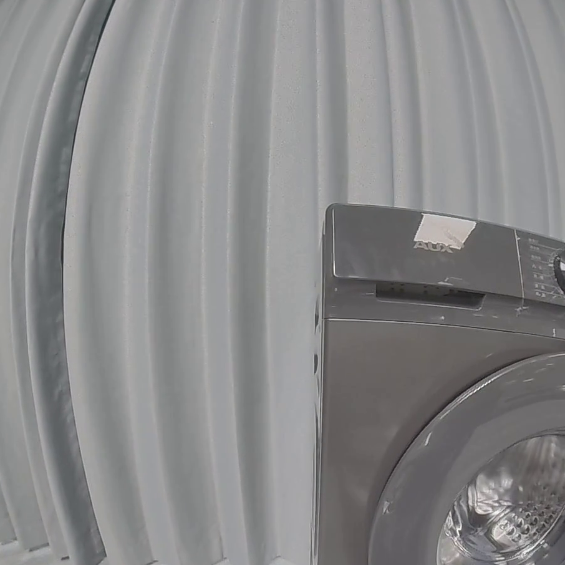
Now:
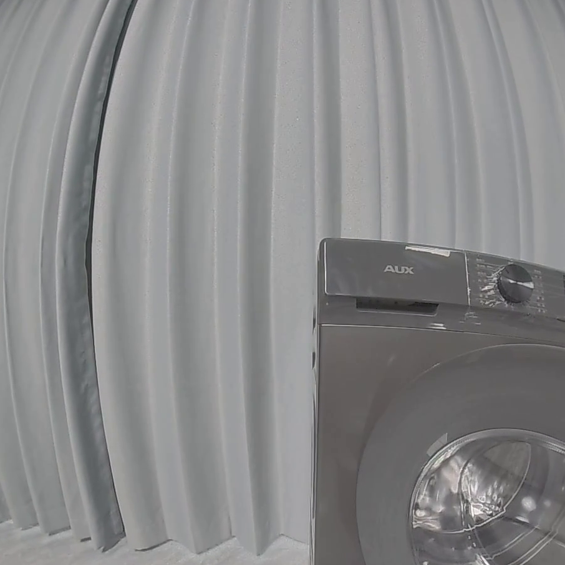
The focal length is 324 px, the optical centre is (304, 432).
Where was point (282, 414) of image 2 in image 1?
[278, 424]
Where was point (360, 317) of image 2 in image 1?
[379, 309]
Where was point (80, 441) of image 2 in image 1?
[53, 454]
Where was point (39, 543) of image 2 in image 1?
[18, 560]
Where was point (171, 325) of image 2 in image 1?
[151, 323]
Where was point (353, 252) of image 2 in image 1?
[372, 223]
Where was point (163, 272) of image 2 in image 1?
[142, 262]
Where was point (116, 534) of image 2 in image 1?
[97, 553]
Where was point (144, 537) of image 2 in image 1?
[126, 558]
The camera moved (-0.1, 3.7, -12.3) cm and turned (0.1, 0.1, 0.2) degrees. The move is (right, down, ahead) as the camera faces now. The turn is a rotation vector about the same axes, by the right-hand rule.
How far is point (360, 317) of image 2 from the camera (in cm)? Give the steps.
In image 1: (379, 309)
Lens distortion: too large to triangulate
Estimated depth: about 44.6 cm
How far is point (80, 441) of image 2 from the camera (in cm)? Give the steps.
In image 1: (53, 454)
Lens distortion: too large to triangulate
Estimated depth: about 89.1 cm
